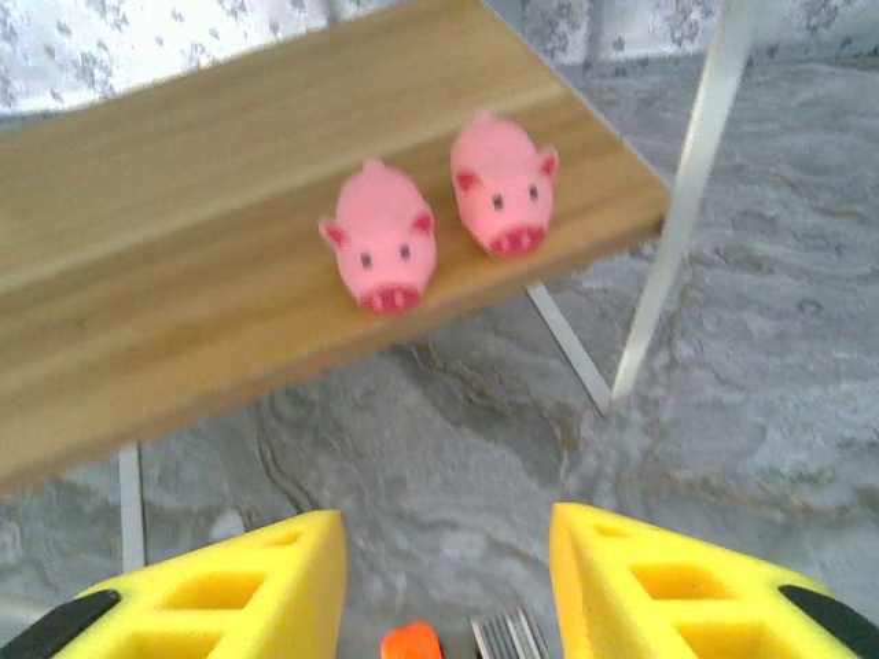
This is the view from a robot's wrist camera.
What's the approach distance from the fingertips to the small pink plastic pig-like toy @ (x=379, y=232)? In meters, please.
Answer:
0.081 meters
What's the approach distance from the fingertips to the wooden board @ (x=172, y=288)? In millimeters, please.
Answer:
106 millimeters
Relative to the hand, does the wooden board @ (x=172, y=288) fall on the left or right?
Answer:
Left
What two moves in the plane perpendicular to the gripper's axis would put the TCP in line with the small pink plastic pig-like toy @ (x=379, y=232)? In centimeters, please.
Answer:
1.8 centimeters left, 3.2 centimeters up
